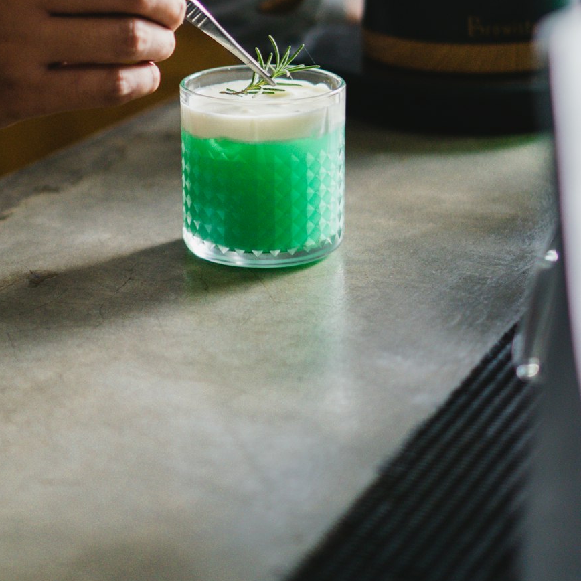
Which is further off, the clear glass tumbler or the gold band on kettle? the gold band on kettle
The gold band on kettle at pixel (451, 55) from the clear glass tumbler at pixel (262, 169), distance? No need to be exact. 237 mm
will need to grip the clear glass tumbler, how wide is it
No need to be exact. 85 mm
